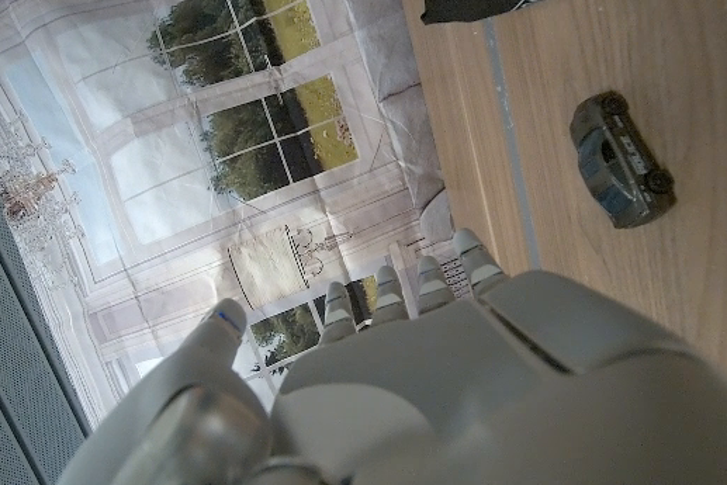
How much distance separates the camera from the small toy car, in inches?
6.6
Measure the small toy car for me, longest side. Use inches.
2.9
